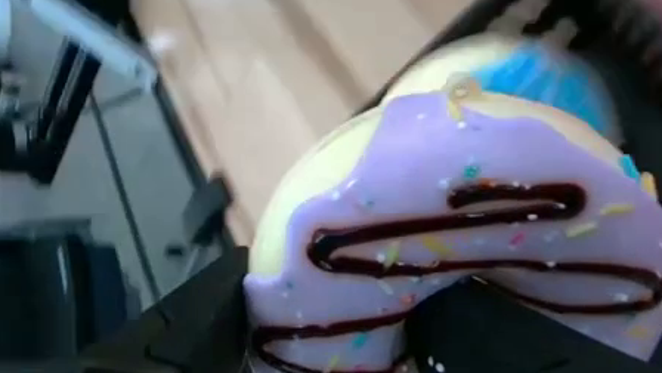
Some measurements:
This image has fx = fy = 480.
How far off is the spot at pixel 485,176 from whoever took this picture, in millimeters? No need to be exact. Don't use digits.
seventy-seven millimetres
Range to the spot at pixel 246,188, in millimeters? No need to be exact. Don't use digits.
three hundred twenty-four millimetres
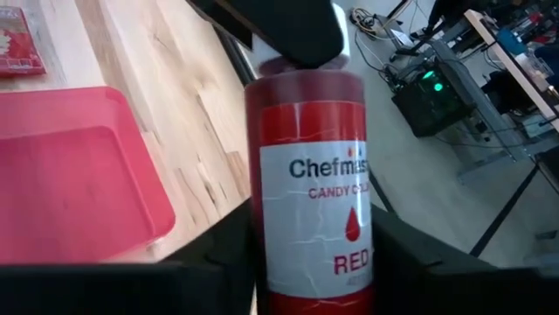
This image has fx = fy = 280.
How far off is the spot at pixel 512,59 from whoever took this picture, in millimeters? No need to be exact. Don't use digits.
two thousand one hundred thirty-three millimetres
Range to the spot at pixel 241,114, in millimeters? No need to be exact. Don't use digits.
five hundred six millimetres
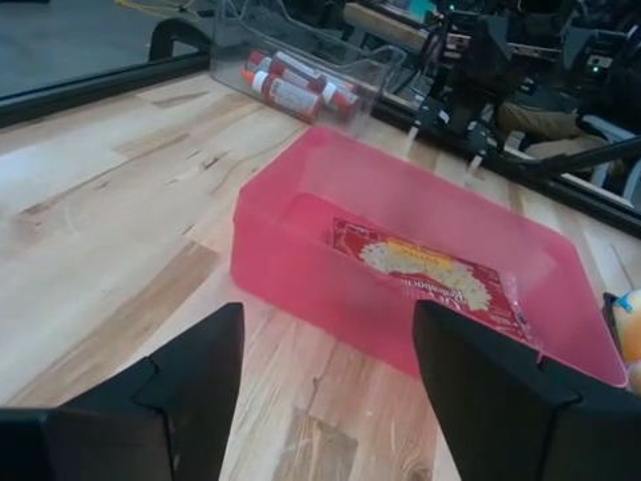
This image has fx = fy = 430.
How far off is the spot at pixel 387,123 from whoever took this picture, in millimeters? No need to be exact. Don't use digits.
seven hundred eleven millimetres
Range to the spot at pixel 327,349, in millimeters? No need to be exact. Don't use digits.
two hundred eighty-three millimetres
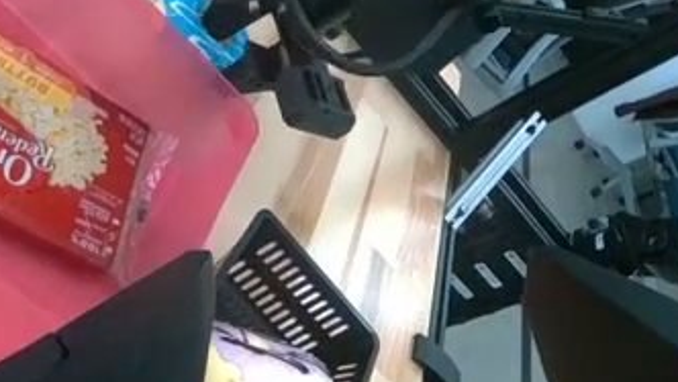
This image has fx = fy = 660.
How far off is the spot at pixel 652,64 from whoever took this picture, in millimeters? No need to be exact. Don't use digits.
six hundred thirty millimetres
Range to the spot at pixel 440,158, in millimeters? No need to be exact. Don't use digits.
seven hundred thirty-five millimetres
